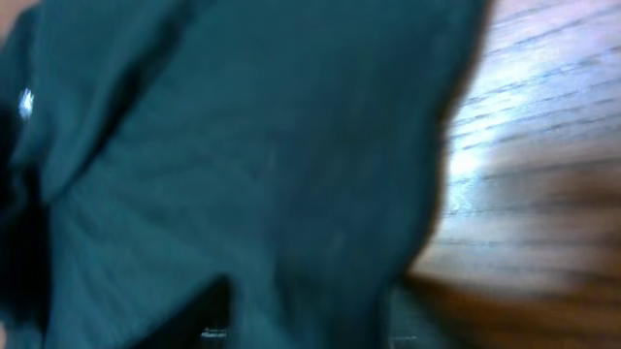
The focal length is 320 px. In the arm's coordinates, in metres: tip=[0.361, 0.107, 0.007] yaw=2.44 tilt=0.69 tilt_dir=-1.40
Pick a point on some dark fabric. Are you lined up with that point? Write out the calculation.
Dark fabric: at (227, 149)
Where the gripper would land, going straight down: (340, 269)
Offset right in the image ≈ -0.061 m
Offset up in the image ≈ 0.046 m
Image right, in the arm's axes = (cos(yaw), sin(yaw)) = (cos(2.44), sin(2.44)) = (-0.764, 0.645)
Image up, in the arm's axes = (-sin(yaw), cos(yaw)) = (-0.645, -0.764)
Move = offset right × image right + offset up × image up = -0.061 × (-0.764, 0.645) + 0.046 × (-0.645, -0.764) = (0.017, -0.074) m
New position = tip + move = (0.361, 0.107) + (0.017, -0.074) = (0.378, 0.033) m
Distance to move = √(0.017² + (-0.074)²) = 0.076 m
Lined up (within 0.02 m)? 0.076 ≥ 0.02, so no
